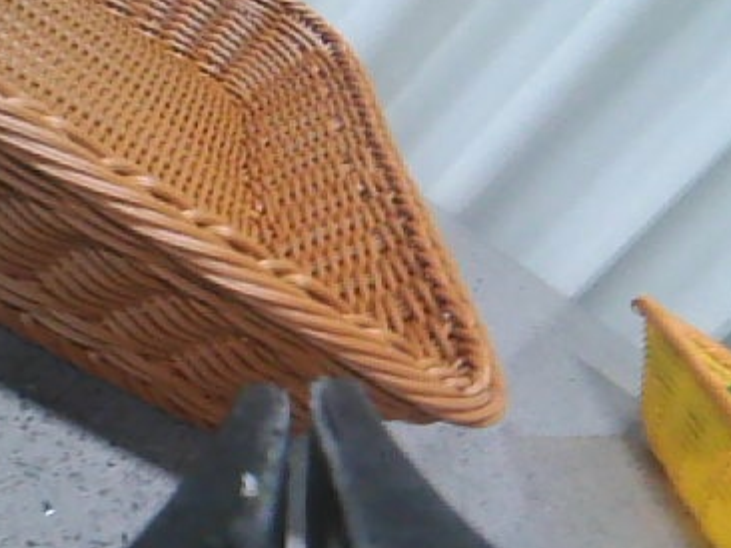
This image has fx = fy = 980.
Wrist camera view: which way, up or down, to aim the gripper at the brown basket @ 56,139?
Up.
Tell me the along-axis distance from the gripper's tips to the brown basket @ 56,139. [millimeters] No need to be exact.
88 mm.
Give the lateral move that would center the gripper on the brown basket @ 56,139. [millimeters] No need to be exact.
Left: 45 mm.
